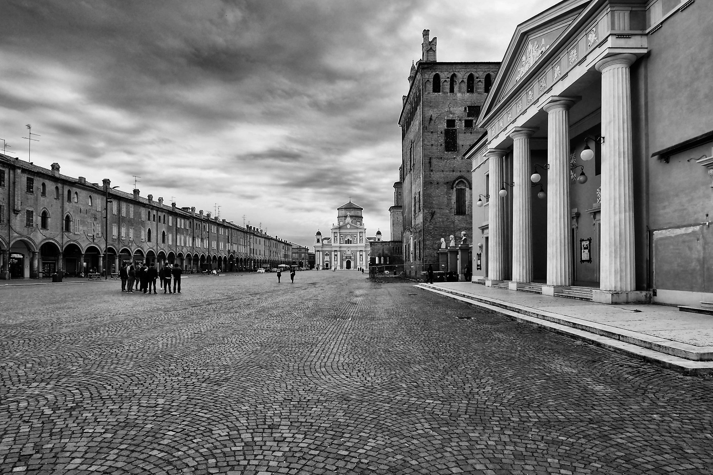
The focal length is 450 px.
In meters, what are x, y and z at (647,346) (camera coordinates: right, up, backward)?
(4.48, -1.68, -7.04)

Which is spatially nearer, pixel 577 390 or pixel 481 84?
pixel 577 390

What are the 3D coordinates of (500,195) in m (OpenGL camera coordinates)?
(7.18, 2.10, -22.65)

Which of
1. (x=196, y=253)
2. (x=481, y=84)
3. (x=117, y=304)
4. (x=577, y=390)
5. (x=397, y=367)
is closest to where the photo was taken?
(x=577, y=390)

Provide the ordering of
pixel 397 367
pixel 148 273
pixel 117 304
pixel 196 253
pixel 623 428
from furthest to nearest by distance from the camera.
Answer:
pixel 196 253, pixel 148 273, pixel 117 304, pixel 397 367, pixel 623 428

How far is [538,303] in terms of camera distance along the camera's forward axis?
13604 millimetres

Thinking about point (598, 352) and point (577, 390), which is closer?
point (577, 390)

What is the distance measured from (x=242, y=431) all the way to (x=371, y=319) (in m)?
7.90

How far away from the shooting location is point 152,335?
880 cm

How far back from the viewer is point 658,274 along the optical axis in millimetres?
12450

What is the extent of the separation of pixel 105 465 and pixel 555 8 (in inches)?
737

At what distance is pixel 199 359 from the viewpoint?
21.5 ft

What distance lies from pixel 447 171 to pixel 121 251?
38912 millimetres

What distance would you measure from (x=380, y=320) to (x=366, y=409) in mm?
7046

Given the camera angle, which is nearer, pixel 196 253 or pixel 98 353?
pixel 98 353

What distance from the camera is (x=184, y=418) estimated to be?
404 cm

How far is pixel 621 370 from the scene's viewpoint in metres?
5.93

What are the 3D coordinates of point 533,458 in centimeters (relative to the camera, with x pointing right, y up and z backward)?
(126, -157, -326)

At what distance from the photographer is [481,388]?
197 inches

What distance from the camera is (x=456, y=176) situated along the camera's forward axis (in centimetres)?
4250

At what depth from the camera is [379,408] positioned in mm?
4314

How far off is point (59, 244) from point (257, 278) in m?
19.0

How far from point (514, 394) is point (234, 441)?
114 inches
